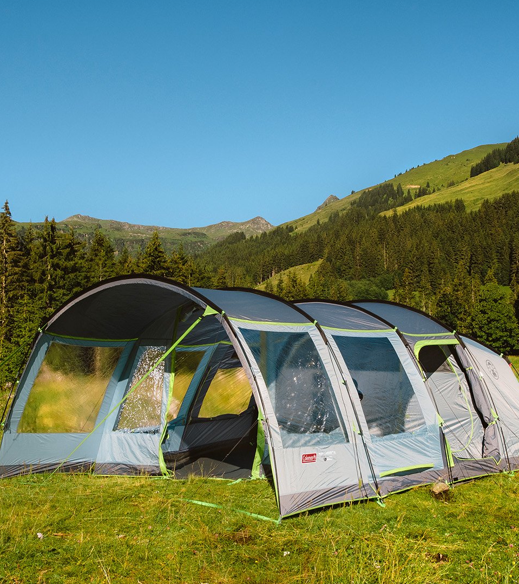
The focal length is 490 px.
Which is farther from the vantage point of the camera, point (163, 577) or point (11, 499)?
point (11, 499)

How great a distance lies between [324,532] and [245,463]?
3486mm

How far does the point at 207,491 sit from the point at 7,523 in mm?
2667

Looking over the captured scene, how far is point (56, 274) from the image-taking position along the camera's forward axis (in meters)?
42.5

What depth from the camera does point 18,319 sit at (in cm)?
3269

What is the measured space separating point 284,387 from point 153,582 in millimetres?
3117

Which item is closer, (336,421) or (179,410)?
(336,421)

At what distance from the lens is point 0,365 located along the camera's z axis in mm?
7639

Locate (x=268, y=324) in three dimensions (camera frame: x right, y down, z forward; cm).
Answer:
(14, 48, 717)

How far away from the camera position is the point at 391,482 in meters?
7.06

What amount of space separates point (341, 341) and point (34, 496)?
499 centimetres

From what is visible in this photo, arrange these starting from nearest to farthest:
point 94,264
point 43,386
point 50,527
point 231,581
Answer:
point 231,581 → point 50,527 → point 43,386 → point 94,264

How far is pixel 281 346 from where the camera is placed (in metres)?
7.28

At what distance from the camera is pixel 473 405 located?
30.0 feet

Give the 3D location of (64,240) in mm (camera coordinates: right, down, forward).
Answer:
(-16829, -4436, 43024)

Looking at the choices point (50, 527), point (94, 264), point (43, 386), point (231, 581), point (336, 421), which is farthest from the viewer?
point (94, 264)

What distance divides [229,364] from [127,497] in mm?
3737

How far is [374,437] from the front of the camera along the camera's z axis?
7.22 metres

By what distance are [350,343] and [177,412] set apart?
3.65 meters

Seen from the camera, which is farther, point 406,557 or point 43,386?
point 43,386

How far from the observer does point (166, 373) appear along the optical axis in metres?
9.23

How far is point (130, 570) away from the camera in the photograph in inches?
187

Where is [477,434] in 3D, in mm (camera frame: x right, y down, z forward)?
(3945, 2581, 8834)
